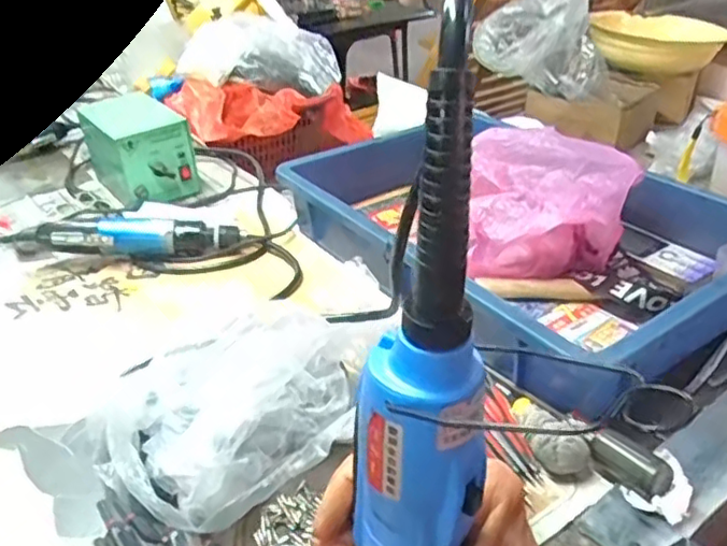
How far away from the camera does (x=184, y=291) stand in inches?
26.01

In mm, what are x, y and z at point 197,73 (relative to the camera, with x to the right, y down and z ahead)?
(-255, -306, 1030)

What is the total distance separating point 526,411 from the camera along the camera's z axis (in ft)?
1.565

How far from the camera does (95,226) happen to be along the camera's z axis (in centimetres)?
68.6

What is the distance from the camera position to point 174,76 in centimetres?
104.7

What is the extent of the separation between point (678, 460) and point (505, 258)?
242 mm

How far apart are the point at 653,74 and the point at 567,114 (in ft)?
0.533

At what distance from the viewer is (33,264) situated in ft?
2.330

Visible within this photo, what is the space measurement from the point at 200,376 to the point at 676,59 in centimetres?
81.9

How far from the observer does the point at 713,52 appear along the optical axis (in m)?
0.951

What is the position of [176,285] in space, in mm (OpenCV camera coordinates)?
(-187, 12, 673)

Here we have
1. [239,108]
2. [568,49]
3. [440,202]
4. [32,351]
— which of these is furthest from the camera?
[239,108]

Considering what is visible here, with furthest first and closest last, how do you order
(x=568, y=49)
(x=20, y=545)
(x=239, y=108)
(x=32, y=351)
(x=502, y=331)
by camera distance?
(x=239, y=108), (x=568, y=49), (x=32, y=351), (x=502, y=331), (x=20, y=545)

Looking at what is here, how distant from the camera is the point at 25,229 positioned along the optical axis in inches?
28.01

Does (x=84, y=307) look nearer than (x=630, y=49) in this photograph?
Yes

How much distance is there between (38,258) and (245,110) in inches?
16.56

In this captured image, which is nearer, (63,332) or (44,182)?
(63,332)

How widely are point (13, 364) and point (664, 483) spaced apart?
513 millimetres

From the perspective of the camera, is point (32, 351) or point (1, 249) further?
point (1, 249)

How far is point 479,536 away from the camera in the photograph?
222 millimetres

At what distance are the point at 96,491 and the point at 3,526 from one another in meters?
0.058

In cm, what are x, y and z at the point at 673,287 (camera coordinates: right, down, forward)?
(27.7, 1.3, 59.9)

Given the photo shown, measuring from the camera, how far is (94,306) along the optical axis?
0.644 meters
